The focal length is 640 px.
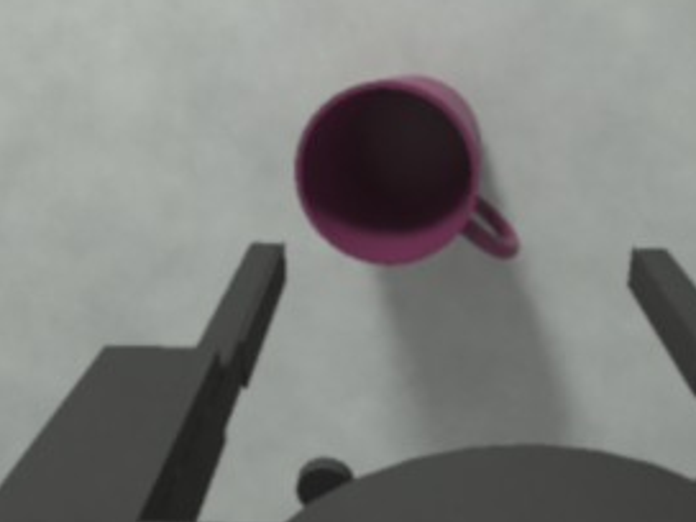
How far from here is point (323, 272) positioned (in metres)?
0.431

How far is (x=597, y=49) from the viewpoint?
34.9 cm

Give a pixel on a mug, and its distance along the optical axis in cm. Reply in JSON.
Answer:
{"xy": [397, 172], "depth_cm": 39.5}

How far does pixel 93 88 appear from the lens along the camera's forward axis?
0.426 m

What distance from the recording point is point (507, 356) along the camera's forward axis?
42.1cm
